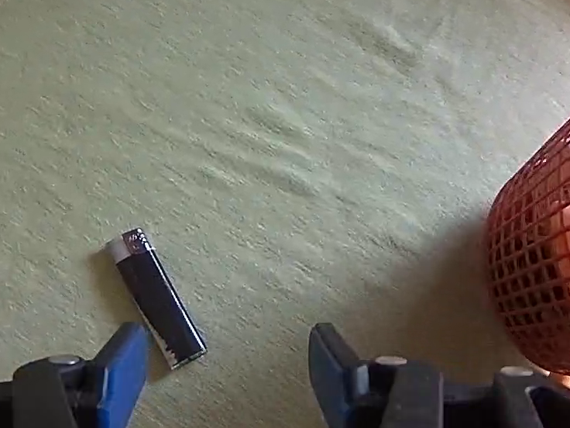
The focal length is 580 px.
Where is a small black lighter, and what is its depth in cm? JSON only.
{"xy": [160, 302], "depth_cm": 32.5}
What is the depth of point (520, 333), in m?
0.327
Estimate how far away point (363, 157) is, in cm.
37.8
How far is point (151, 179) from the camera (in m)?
0.357
